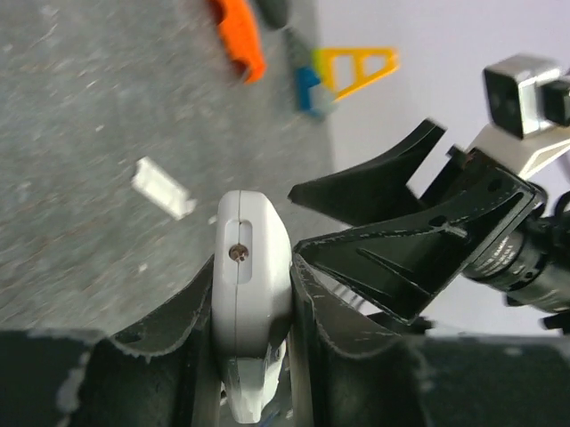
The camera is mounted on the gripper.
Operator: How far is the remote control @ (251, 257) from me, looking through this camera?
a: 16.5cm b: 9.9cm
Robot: b
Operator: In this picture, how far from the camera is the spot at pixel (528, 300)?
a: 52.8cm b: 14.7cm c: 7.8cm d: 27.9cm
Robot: d
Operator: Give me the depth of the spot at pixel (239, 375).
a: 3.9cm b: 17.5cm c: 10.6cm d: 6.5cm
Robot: c
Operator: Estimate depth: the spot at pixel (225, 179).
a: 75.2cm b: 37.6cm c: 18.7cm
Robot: b
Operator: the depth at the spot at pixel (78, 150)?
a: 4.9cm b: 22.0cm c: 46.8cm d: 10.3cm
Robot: b
